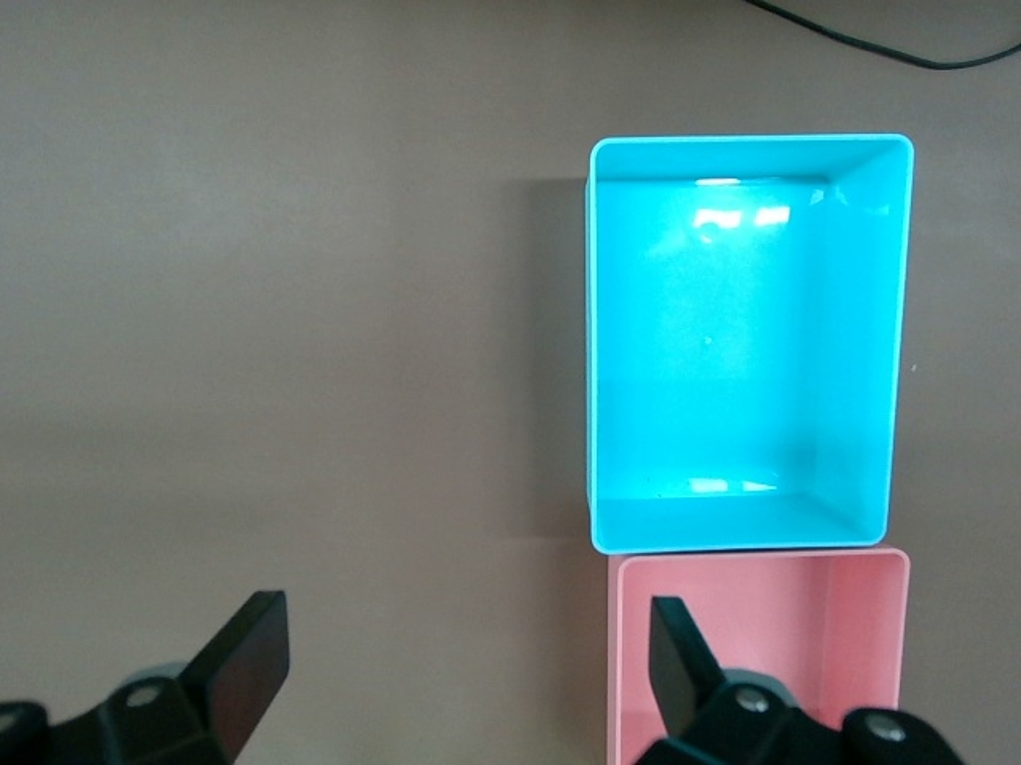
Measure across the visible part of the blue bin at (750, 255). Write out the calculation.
Real size: about 32.2 cm
Opposite edges: (749, 137), (749, 547)
Apparent size = 547 - 137 = 410 px
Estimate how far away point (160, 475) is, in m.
0.580
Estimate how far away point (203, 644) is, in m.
0.604
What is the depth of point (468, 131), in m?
0.541
